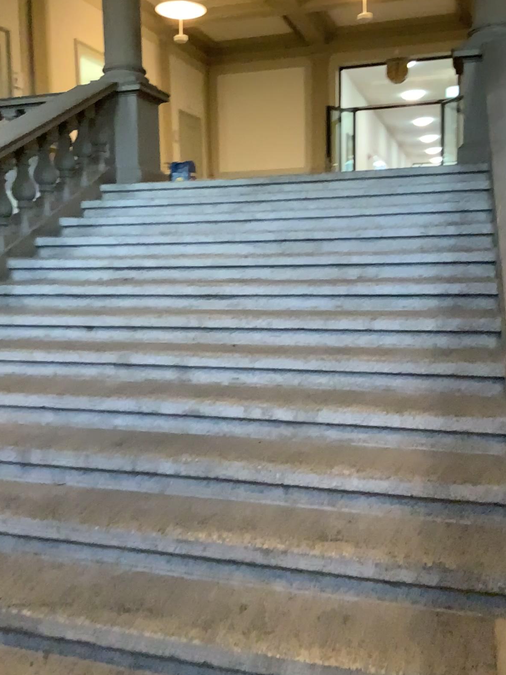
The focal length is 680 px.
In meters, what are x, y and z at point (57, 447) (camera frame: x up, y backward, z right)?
(-0.48, -3.00, -0.85)

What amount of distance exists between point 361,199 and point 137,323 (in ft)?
6.54

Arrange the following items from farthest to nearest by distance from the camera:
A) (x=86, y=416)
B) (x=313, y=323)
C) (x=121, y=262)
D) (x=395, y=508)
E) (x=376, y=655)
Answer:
(x=121, y=262), (x=313, y=323), (x=86, y=416), (x=395, y=508), (x=376, y=655)

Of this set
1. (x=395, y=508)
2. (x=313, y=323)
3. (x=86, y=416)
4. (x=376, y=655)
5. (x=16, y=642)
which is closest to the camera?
(x=376, y=655)

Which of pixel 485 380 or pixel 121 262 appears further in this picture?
pixel 121 262

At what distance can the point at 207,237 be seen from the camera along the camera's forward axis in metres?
4.85

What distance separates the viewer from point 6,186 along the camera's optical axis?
474 cm

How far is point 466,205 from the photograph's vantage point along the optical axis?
454 cm

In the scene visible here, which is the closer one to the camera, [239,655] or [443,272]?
[239,655]

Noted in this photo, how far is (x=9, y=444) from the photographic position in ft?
9.98

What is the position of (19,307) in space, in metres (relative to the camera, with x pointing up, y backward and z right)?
(0.19, -4.24, -1.46)

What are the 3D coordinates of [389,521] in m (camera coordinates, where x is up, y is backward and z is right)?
(-0.63, -2.38, 0.47)

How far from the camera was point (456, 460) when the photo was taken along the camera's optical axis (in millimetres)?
2594

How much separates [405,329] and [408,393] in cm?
47

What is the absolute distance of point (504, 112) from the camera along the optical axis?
3484 mm

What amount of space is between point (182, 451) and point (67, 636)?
2.90ft

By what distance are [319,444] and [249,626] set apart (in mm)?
870

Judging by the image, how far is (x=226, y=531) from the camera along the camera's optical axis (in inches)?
94.8

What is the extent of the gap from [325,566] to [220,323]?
1736 mm

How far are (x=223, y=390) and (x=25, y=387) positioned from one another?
1.03 meters

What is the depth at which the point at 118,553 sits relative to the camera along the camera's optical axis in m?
2.46

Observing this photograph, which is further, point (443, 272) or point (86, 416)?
point (443, 272)

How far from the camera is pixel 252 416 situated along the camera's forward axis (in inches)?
118
